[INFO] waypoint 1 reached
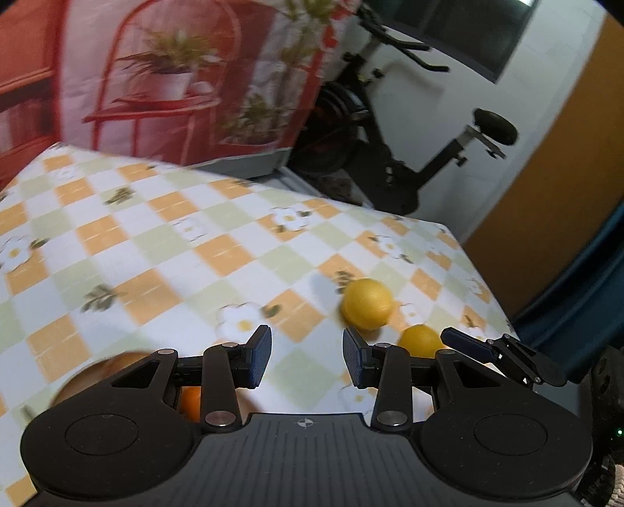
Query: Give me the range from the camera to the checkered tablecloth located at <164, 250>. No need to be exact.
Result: Approximately 30 centimetres
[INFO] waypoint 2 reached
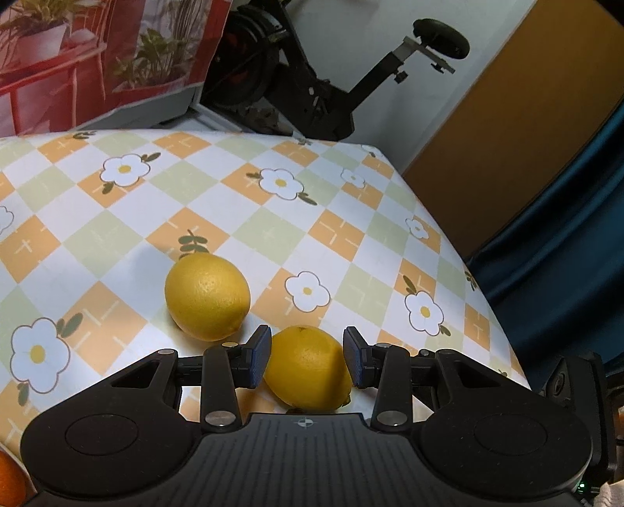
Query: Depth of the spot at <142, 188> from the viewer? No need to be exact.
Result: Approximately 24 centimetres
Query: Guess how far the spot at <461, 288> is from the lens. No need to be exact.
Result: Approximately 35 centimetres
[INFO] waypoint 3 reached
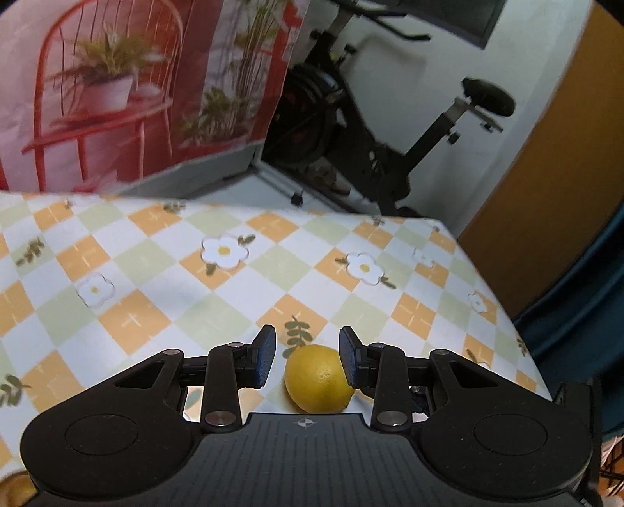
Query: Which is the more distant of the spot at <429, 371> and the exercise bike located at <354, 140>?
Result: The exercise bike located at <354, 140>
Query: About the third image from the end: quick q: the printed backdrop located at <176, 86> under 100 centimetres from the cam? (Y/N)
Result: Y
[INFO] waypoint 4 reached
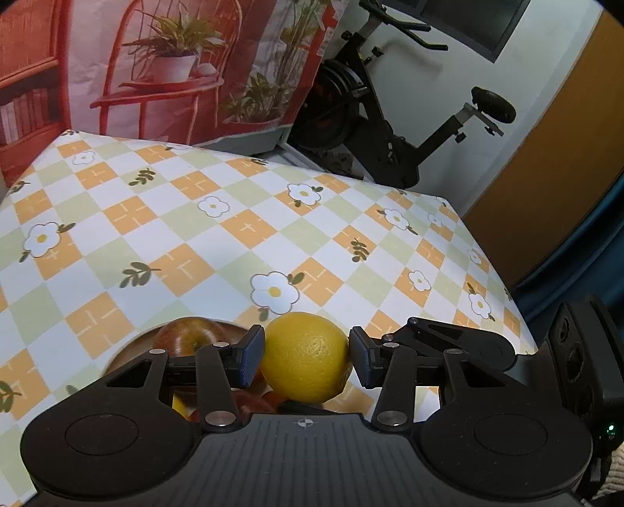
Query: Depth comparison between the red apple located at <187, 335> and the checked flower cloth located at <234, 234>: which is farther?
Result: The checked flower cloth
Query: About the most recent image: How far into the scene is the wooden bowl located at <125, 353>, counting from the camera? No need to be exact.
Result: Approximately 20 centimetres
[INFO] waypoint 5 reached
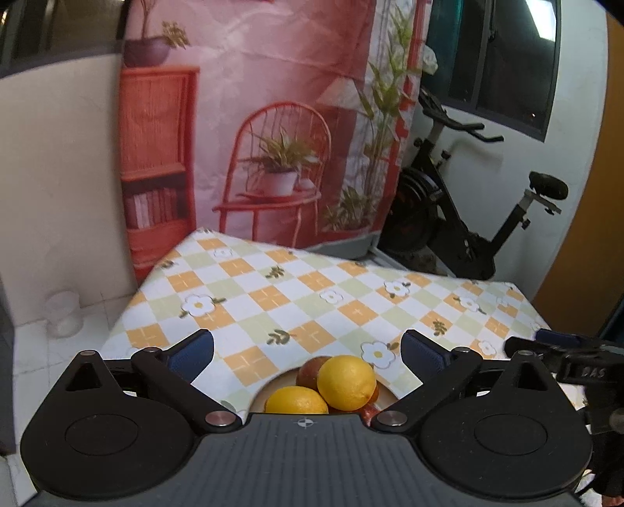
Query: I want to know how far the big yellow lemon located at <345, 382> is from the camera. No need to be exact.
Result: Approximately 25 centimetres
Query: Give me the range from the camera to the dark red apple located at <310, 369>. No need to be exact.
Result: Approximately 31 centimetres
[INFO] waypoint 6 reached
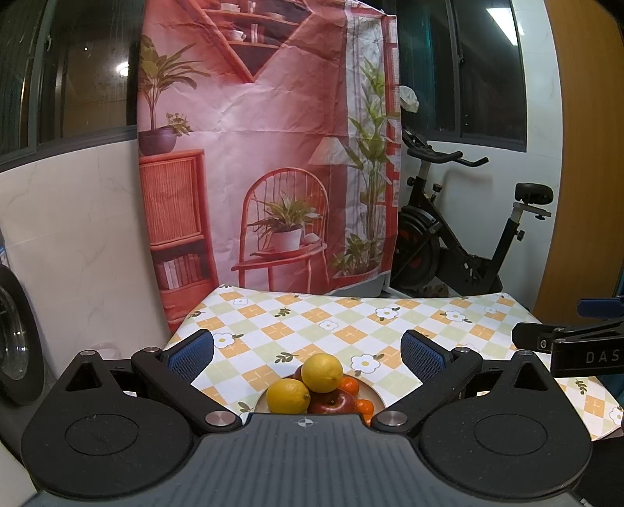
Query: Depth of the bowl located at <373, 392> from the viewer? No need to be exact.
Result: Approximately 42 centimetres
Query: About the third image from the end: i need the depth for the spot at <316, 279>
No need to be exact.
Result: Approximately 36 centimetres
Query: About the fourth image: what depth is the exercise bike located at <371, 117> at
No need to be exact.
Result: Approximately 118 centimetres
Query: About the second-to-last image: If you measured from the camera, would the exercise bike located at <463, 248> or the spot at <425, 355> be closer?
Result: The spot at <425, 355>
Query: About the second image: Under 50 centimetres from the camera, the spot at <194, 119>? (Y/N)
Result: N
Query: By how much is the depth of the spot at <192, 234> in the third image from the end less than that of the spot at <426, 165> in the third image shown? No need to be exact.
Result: 88 centimetres
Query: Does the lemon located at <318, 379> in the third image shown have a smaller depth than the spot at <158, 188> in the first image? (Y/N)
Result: Y
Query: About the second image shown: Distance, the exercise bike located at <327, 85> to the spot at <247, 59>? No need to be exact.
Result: Approximately 38 centimetres
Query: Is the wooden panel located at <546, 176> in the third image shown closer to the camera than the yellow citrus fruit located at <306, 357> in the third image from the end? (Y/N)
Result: N
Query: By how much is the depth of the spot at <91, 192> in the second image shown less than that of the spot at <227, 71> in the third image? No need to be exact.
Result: 55 centimetres
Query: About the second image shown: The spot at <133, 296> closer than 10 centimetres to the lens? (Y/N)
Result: N
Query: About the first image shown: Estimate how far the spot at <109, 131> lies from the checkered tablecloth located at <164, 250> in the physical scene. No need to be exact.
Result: Approximately 57 centimetres
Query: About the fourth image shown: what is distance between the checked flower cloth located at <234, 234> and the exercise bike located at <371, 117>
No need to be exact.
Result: Approximately 110 centimetres
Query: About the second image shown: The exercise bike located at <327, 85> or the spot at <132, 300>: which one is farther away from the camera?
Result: The exercise bike located at <327, 85>
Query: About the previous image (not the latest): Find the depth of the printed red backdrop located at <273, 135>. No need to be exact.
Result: Approximately 87 centimetres
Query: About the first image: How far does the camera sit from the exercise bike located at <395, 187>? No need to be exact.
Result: Approximately 123 centimetres
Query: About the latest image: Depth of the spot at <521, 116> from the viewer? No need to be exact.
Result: Approximately 114 centimetres
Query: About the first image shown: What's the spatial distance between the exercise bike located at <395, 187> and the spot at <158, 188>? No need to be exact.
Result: Approximately 108 centimetres
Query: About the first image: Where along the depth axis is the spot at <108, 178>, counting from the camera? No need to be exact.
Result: Approximately 34 centimetres
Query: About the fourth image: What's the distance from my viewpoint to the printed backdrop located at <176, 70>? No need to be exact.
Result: Approximately 63 centimetres
